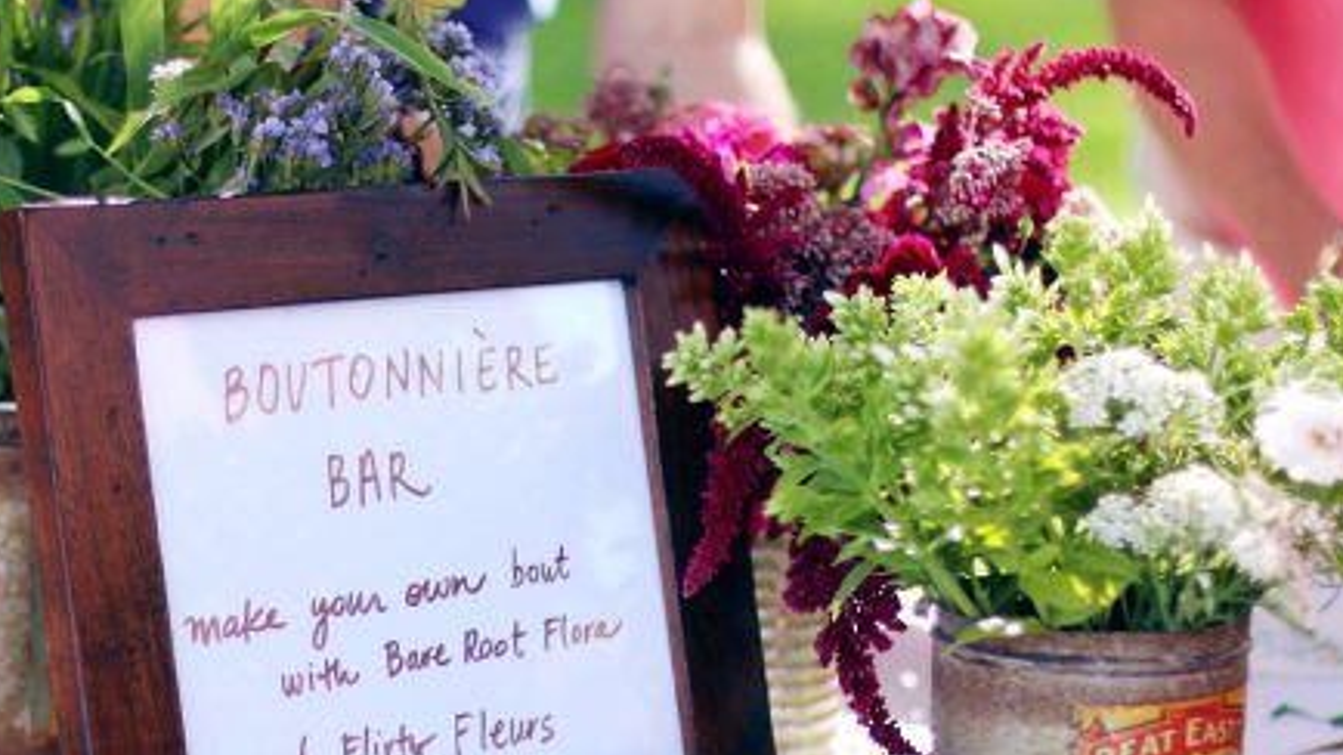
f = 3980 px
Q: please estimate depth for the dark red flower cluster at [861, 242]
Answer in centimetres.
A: 141.8 centimetres.
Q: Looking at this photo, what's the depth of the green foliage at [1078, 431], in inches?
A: 50.0 inches.
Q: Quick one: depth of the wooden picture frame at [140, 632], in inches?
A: 52.4 inches.
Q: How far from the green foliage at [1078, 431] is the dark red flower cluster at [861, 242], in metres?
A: 0.174 metres.
